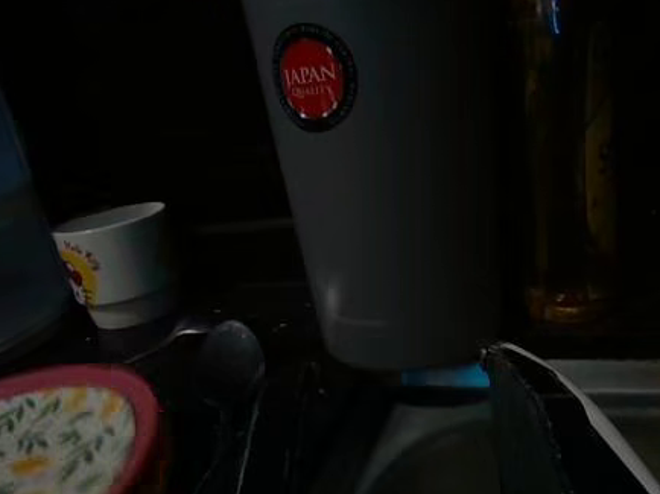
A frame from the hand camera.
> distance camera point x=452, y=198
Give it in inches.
11.9 inches
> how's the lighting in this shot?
Very dark, underexposed.
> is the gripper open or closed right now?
I can't tell for sure, since the gripper's jaws aren't clearly visible in this dark shot.
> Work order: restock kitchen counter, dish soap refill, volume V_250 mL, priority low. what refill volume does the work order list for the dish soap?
The work order lists V_250 mL of dish soap.
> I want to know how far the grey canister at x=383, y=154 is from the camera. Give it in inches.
11.4 inches
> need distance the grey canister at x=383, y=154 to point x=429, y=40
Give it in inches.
2.2 inches
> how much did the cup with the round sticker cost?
Can't tell from the photo.
